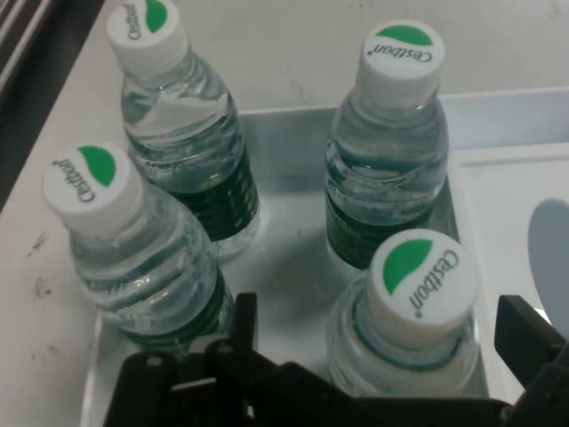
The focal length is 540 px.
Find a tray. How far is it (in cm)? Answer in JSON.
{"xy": [287, 267], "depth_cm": 36.5}
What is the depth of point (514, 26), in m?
0.46
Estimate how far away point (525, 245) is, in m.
0.28
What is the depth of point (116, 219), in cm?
19.1
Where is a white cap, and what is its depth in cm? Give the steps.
Position in the image: (402, 55)
Edges: (392, 107), (409, 20)
Apparent span = √((409 − 392)² + (107 − 20)²) = 89 px
Real span ≈ 3.4 cm
Depth = focal length × real span ÷ apparent span = 540 × 3.4 ÷ 89 = 20.6 cm
